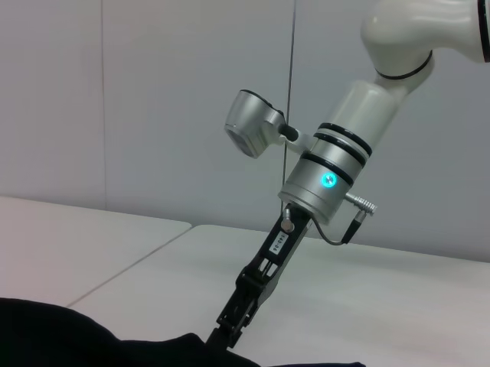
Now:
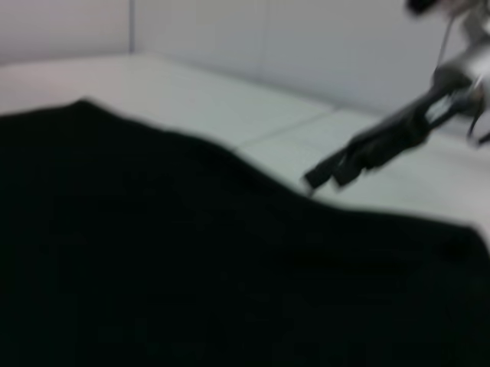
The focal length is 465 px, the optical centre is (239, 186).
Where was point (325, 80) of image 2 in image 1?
[170, 210]
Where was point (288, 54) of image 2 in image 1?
[126, 188]
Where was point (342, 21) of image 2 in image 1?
[177, 149]
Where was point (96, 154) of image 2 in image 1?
out of view
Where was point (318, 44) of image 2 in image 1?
[156, 175]
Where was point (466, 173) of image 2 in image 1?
[331, 299]
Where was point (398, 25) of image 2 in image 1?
[232, 149]
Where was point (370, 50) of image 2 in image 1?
[210, 175]
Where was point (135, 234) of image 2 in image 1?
out of view
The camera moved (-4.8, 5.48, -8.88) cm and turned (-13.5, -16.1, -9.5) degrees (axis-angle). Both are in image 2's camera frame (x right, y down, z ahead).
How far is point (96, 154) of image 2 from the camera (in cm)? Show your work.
In image 1: out of view, so can't triangulate
Depth ≈ 57.7 cm
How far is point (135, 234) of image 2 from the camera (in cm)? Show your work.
In image 1: out of view, so can't triangulate
Depth ≈ 42.9 cm
